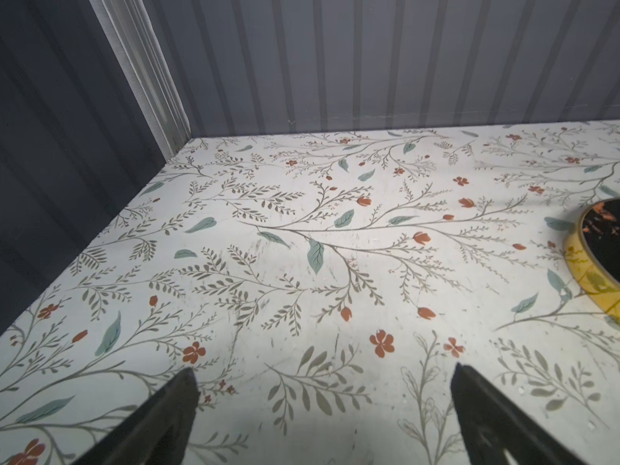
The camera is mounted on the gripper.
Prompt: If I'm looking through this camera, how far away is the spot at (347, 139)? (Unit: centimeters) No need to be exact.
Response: It's roughly 39 centimeters from the lens.

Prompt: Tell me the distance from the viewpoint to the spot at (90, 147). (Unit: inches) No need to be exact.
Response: That's 14 inches.

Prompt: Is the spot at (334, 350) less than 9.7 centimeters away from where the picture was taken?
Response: No

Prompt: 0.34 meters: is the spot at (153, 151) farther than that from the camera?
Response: Yes

